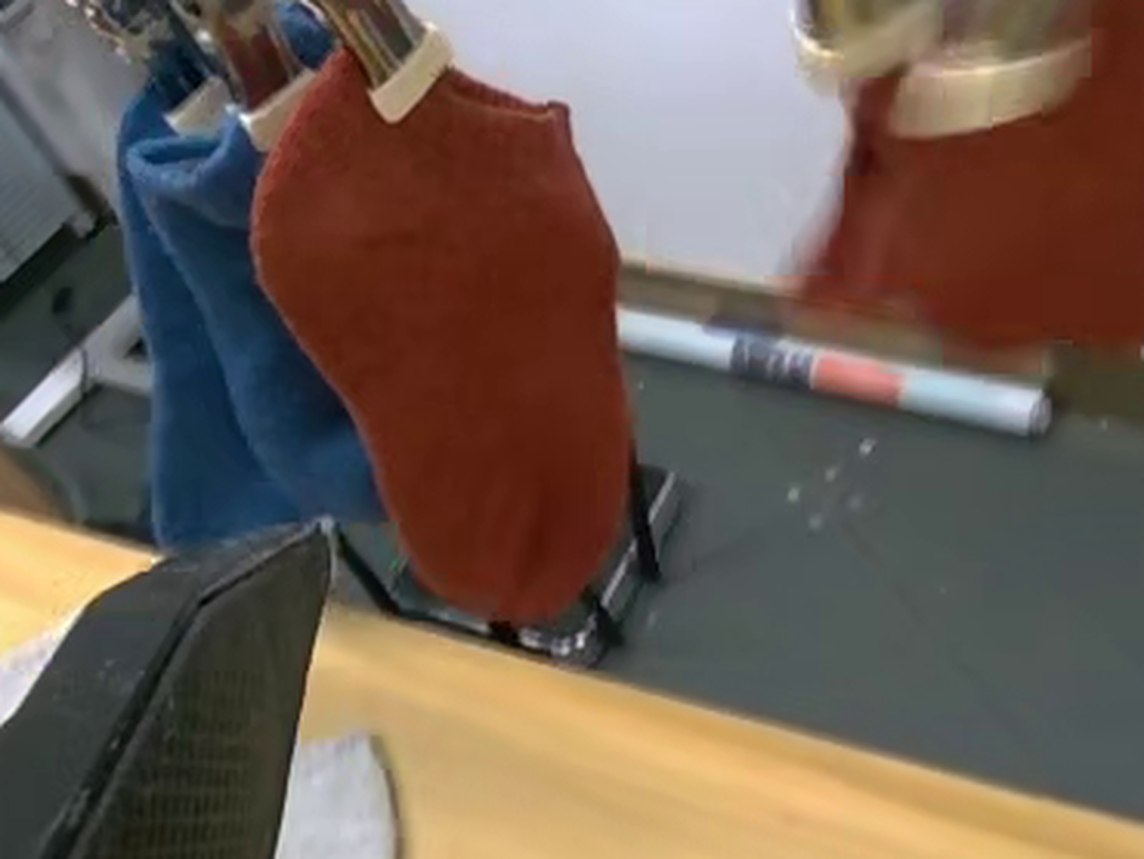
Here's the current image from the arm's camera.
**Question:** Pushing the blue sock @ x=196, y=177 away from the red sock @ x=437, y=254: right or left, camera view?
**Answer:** Left

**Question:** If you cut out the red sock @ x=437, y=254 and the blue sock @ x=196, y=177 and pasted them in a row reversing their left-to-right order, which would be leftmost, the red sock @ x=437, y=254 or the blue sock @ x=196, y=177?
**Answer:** The red sock

